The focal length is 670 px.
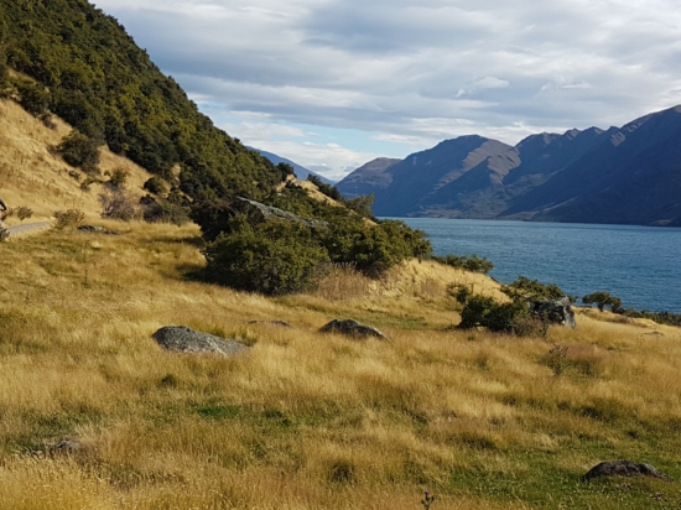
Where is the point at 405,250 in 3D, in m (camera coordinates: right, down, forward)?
(3.23, -0.32, 33.99)

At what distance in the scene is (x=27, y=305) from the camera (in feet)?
55.3

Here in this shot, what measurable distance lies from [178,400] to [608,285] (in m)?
71.9

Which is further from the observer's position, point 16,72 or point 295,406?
point 16,72

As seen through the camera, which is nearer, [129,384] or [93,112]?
[129,384]

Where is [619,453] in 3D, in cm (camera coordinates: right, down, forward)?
(422, 295, 1079)

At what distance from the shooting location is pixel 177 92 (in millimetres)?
74284

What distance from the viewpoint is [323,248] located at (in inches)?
1238

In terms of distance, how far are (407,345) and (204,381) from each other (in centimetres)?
736

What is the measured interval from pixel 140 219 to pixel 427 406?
37325mm

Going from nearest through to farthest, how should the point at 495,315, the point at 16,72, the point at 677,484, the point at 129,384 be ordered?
the point at 677,484 → the point at 129,384 → the point at 495,315 → the point at 16,72

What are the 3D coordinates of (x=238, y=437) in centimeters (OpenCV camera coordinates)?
(-137, 239, 927)

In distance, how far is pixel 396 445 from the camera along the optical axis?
959cm

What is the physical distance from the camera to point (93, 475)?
22.5ft

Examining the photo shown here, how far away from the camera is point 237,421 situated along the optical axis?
33.5 ft

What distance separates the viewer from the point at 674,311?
61535 millimetres

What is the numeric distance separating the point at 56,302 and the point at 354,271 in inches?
610

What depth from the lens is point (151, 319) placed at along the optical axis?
16700 mm

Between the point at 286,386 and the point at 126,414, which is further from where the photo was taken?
the point at 286,386

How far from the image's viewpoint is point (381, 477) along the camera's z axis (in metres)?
8.32

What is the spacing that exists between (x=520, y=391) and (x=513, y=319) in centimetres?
1055

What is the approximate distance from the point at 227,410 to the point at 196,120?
6279cm

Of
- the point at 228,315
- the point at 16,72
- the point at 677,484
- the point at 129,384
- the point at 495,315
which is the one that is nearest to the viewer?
the point at 677,484
